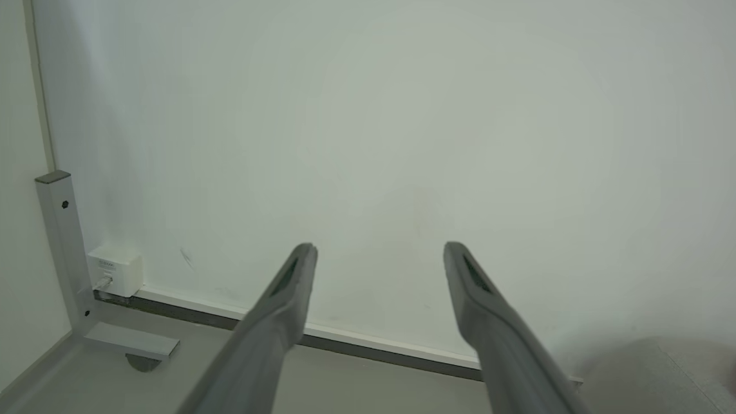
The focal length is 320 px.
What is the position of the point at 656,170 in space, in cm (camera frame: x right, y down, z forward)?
(52.0, -6.6, 54.5)

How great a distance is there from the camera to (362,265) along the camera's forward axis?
25.82 inches

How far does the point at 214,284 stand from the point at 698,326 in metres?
1.119

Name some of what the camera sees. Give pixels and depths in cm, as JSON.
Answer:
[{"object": "grey metal frame leg", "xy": [66, 252], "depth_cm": 49.4}]

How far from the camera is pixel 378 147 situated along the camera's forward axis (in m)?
0.561

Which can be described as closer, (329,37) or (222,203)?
(329,37)

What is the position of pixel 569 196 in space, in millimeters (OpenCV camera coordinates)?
(374, -19, 573)

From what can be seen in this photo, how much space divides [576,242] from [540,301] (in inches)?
5.98

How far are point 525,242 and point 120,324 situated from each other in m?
0.884

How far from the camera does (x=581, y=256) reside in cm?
61.7

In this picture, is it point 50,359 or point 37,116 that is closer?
point 37,116

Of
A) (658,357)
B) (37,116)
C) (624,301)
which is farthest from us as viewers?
(624,301)

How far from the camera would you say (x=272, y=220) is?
2.058 feet

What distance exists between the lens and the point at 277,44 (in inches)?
20.14

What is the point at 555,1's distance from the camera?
1.527 feet

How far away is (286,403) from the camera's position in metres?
0.604

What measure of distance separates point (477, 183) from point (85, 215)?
0.796 meters

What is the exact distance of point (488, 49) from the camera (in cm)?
49.5
